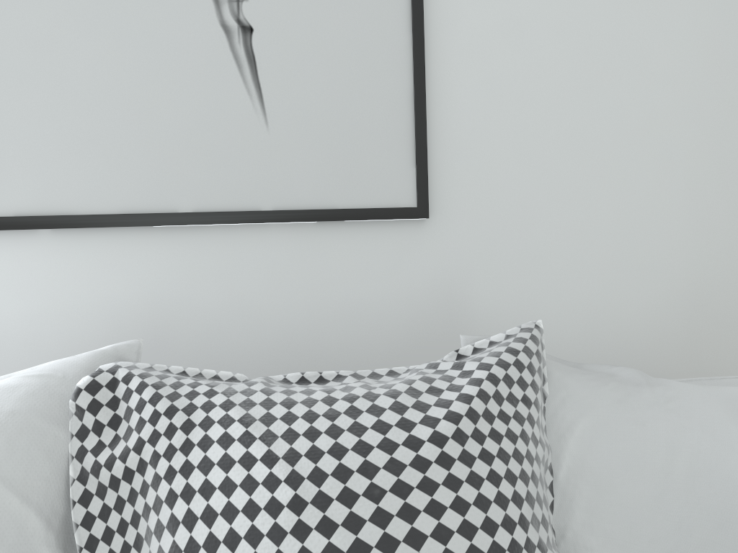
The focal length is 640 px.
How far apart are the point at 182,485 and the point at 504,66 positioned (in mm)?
880

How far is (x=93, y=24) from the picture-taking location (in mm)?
948

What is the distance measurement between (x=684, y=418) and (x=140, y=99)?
2.82ft

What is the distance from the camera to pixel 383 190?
1074mm

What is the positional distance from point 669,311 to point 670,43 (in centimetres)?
51

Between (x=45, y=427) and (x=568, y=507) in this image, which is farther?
(x=568, y=507)

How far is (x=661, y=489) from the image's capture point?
679 mm

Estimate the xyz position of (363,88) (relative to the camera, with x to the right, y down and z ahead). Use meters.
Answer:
(-0.01, -0.31, 1.06)

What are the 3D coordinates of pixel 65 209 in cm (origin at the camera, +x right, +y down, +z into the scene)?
(-45, -10, 95)

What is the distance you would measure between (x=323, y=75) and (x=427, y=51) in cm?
19

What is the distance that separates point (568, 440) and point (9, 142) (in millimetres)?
862

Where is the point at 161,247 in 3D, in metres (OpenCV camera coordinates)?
(-0.32, -0.05, 1.00)

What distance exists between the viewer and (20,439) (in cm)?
60

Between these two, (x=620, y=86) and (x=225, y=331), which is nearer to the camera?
(x=225, y=331)

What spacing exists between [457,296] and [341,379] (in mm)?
440

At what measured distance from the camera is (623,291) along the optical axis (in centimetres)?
121

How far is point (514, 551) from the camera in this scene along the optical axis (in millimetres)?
575

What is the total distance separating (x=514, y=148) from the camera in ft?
3.74

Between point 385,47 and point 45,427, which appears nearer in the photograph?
point 45,427

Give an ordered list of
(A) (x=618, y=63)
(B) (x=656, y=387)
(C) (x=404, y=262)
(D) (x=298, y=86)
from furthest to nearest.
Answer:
1. (A) (x=618, y=63)
2. (C) (x=404, y=262)
3. (D) (x=298, y=86)
4. (B) (x=656, y=387)

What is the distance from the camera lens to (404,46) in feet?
3.51

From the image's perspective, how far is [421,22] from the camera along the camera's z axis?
1.07 m

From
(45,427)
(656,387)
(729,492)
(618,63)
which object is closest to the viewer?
(45,427)
